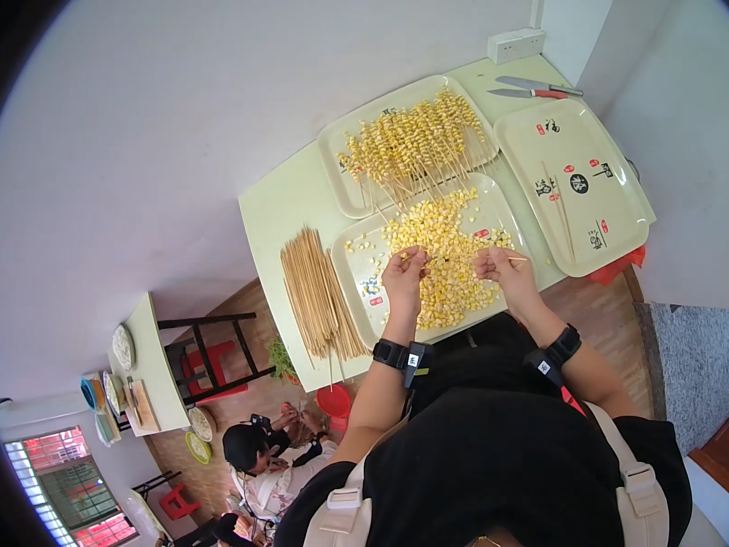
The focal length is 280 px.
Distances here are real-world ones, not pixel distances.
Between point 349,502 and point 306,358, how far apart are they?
1.591 ft

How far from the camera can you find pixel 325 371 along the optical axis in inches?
24.90

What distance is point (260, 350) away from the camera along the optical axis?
60.76 inches

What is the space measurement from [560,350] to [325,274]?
49.2 cm

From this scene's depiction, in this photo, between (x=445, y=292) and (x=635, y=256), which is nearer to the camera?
(x=445, y=292)

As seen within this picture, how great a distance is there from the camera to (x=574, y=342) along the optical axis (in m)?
0.30

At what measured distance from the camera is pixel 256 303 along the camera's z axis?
157.5cm

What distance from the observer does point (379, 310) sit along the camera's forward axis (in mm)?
589

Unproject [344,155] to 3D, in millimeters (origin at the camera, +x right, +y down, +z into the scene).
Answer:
(-52, -279, 627)

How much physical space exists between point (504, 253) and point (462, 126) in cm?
34.0

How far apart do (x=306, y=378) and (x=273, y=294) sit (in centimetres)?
22.4

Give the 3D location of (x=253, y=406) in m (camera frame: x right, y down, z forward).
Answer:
(-0.739, 0.845, 1.577)

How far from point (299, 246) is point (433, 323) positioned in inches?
13.97

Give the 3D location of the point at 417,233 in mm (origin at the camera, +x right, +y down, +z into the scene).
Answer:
(108, -82, 559)

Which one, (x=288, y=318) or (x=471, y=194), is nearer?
(x=471, y=194)

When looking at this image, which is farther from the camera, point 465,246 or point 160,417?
point 160,417

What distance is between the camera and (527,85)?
48.9 centimetres

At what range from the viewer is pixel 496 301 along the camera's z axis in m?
0.51

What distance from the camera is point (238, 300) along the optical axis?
1.52 meters

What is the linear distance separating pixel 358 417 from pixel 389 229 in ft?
1.24

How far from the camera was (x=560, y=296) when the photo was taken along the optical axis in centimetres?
103.2

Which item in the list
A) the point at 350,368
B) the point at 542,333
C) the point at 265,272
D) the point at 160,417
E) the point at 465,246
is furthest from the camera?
the point at 160,417

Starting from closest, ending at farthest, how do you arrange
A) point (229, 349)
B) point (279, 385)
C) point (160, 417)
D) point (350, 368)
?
point (350, 368), point (160, 417), point (279, 385), point (229, 349)
